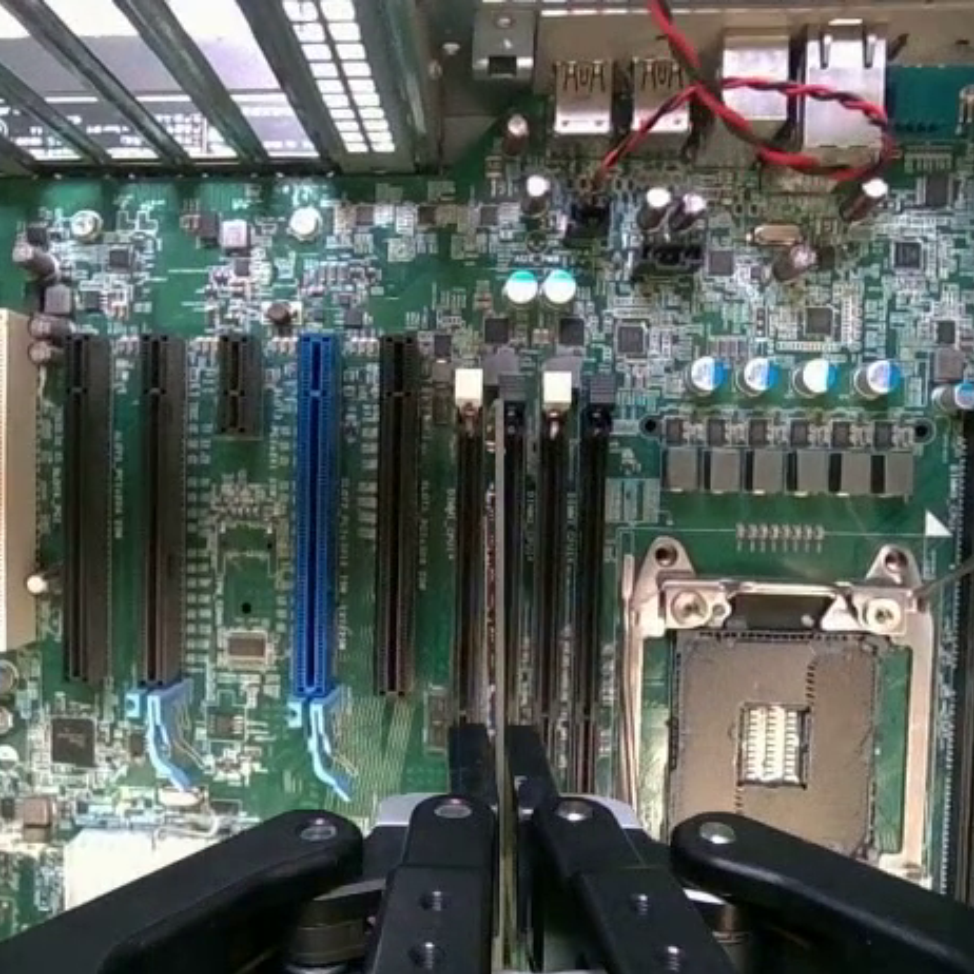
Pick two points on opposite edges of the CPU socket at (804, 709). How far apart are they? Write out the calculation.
Physical size: about 6.5 cm
Edges: (672, 705), (933, 714)
Size in the image = sqrt((933 - 672)^2 + (714 - 705)^2) = 261 px
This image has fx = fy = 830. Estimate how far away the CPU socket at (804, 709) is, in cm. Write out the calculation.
Depth = focal length * physical size / size in the image = 830 * 6.5 / 261 = 20.7 cm
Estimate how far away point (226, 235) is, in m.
0.214
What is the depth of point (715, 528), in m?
0.209
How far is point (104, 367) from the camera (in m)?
0.216
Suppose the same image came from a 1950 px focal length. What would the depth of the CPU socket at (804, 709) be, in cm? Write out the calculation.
Depth = focal length * physical size / size in the image = 1950 * 6.5 / 261 = 48.6 cm
